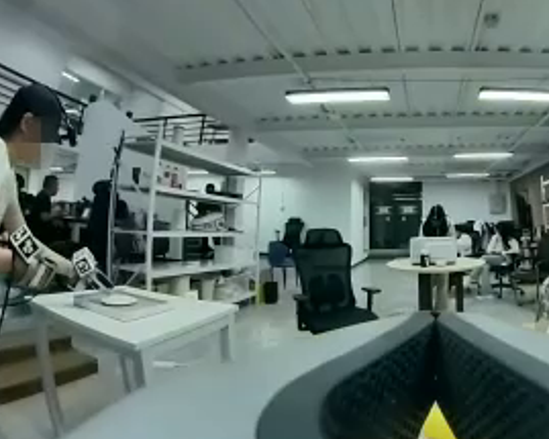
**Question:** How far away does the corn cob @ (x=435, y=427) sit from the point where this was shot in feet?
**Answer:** 1.5 ft

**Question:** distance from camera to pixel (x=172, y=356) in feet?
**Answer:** 9.4 ft

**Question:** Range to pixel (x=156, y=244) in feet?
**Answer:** 13.7 ft

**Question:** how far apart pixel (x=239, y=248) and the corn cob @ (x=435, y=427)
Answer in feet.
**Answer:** 13.3 ft

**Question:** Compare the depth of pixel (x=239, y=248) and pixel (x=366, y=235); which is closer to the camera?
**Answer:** pixel (x=239, y=248)

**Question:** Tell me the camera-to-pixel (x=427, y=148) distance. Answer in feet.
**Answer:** 14.9 ft

